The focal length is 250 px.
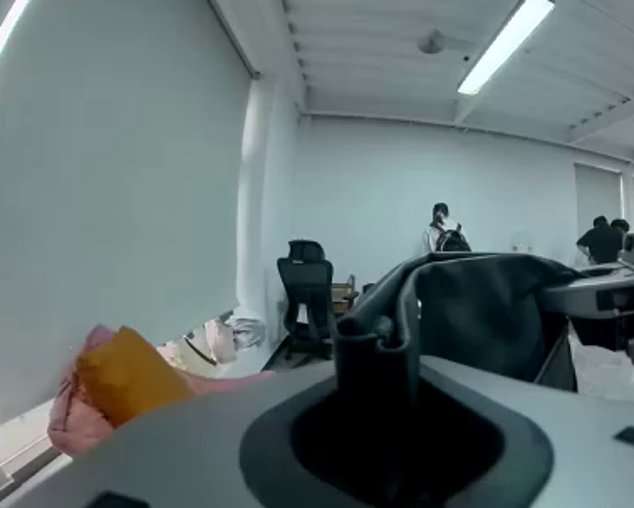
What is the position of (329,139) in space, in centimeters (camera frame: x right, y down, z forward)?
(11.2, -141.9, 298.1)

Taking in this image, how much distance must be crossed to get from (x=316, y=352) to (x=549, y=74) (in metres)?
3.649

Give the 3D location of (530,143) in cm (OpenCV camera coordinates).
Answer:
(303.4, -163.1, 258.5)

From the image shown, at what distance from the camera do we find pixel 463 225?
2823mm

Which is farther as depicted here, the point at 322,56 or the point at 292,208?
the point at 292,208

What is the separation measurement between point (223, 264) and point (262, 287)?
38.7cm

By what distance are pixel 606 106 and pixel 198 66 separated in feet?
13.790

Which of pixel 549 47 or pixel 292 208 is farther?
pixel 292 208

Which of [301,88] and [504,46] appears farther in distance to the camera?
[301,88]

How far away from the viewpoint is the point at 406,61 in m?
1.909

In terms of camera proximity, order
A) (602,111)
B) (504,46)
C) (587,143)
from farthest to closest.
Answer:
(587,143)
(602,111)
(504,46)

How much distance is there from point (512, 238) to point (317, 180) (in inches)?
107.67

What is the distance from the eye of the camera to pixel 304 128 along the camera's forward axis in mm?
3004

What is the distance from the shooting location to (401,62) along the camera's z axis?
6.385ft

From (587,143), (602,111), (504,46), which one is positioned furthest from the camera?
(587,143)

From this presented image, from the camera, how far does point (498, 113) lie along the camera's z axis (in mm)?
2433

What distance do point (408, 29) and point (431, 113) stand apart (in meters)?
1.352

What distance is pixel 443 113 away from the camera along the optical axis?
261.3 cm

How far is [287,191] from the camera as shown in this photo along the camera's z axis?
2.773 meters

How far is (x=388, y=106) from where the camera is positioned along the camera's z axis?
2707mm

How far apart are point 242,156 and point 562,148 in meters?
4.463

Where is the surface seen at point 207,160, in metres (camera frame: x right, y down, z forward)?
(-0.726, -0.584, 1.574)

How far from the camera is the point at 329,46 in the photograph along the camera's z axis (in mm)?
1894
